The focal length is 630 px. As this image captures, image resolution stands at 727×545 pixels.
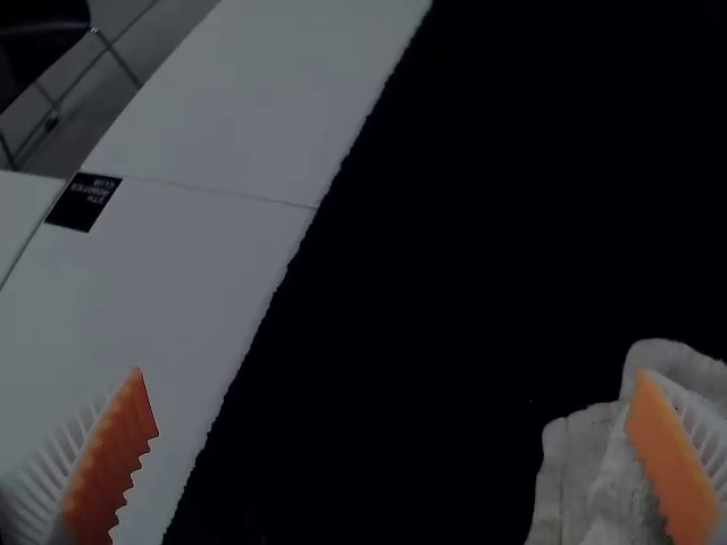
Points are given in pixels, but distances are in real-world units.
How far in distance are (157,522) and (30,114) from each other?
1969 millimetres

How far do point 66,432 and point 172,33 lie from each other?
2128 mm

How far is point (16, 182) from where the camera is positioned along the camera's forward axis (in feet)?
1.317

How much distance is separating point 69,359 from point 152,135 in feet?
0.607

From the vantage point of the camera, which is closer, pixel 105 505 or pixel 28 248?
pixel 105 505

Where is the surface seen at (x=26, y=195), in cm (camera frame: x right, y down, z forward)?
(-28.1, -6.7, 39.2)

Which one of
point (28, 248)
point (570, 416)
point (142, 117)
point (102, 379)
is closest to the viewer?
point (570, 416)

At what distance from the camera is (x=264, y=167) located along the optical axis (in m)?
0.382

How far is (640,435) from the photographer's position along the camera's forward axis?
0.121m

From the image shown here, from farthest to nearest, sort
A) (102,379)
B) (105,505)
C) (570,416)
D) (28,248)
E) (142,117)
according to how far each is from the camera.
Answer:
(142,117), (28,248), (102,379), (570,416), (105,505)

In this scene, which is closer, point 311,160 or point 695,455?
point 695,455

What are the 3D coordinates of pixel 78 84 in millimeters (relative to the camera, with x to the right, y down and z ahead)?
(-1100, -690, 1796)

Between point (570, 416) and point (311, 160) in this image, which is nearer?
point (570, 416)

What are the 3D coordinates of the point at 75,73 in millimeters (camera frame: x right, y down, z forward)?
(-1144, -751, 1827)

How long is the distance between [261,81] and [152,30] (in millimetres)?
1846

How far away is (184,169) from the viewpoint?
38.8 centimetres

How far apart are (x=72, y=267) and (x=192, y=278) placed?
0.092m

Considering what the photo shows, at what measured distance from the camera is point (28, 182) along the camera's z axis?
40.1 centimetres

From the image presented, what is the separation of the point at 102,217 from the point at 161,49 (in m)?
1.744

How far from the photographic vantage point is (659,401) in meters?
0.112

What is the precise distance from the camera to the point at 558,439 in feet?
0.790

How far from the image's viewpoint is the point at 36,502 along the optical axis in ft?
0.259

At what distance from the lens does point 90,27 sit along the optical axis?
114.7 cm
